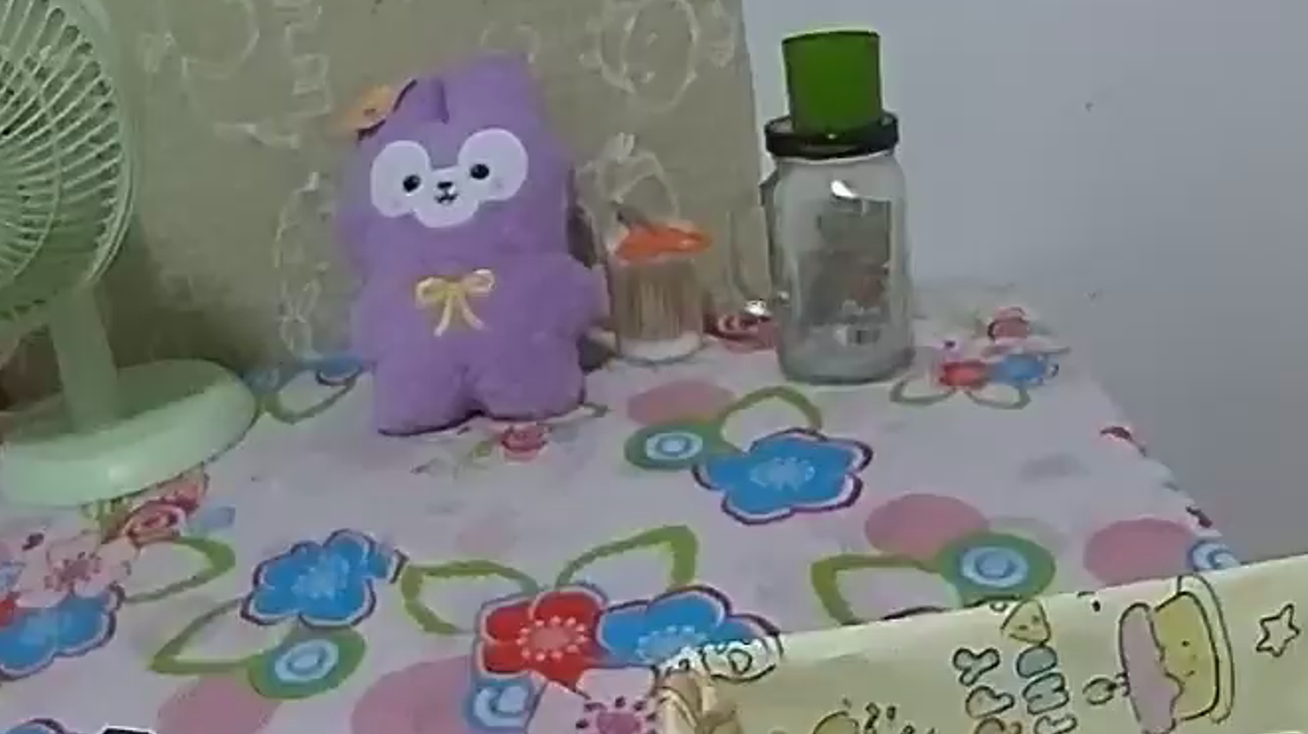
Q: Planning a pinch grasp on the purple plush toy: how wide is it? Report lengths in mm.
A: 123
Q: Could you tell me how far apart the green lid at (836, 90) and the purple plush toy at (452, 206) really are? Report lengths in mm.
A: 219
